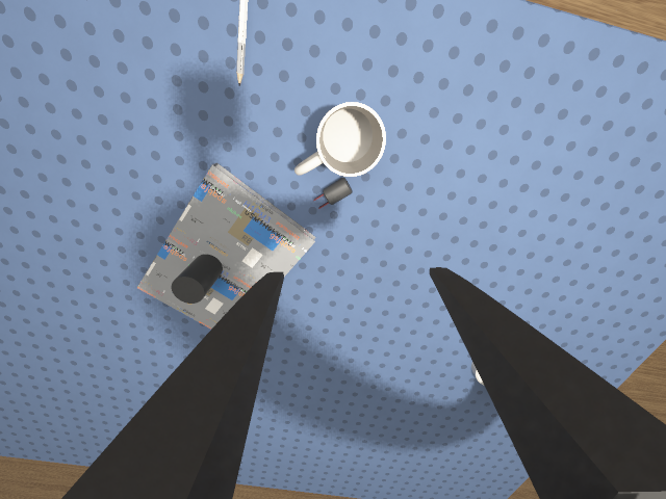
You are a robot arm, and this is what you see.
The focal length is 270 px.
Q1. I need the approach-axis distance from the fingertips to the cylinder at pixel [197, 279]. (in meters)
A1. 0.164 meters.

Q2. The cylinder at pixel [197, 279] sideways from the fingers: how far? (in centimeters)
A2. Left: 18.1 centimeters.

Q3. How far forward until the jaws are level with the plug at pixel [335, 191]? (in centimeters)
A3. 21.7 centimeters.

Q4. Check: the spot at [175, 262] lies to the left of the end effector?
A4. Yes.

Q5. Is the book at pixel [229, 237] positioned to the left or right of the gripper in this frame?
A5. Left.

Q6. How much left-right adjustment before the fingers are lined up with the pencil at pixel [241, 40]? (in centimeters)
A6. Left: 10.8 centimeters.

